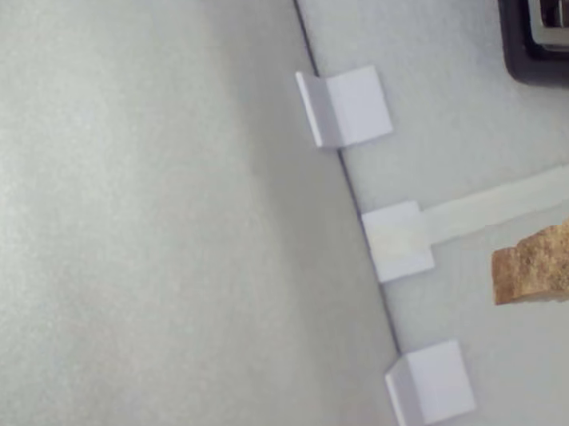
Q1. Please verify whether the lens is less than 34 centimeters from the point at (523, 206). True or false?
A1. False

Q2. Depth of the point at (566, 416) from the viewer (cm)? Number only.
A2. 64

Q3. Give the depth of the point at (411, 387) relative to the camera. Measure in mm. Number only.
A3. 624

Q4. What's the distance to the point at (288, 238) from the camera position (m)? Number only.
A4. 0.53

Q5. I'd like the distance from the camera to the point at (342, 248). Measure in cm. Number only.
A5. 60

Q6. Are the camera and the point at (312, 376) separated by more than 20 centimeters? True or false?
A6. True

